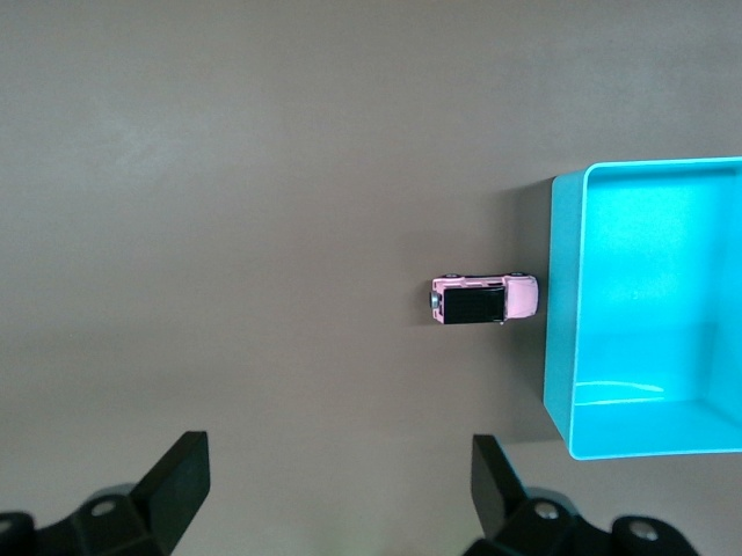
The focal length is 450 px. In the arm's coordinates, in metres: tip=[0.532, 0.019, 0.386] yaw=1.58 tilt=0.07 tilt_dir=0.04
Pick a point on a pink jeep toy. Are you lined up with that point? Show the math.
Pink jeep toy: pixel (462, 300)
Where the gripper would land: (361, 270)
Gap right in the picture ≈ 0.116 m
Gap up in the picture ≈ -0.029 m
Picture right, in the arm's axes = (cos(yaw), sin(yaw)) = (cos(1.58), sin(1.58)) = (-0.009, 1.000)
Picture up, in the arm's axes = (-sin(yaw), cos(yaw)) = (-1.000, -0.009)
Move = gap right · picture right + gap up · picture up = 0.116 · (-0.009, 1.000) + (-0.029) · (-1.000, -0.009) = (0.028, 0.116) m
Target = tip + move = (0.532, 0.019) + (0.028, 0.116) = (0.560, 0.135) m
Distance to move = √(0.028² + 0.116²) = 0.119 m
Lined up (within 0.02 m)? 0.119 ≥ 0.02, so no
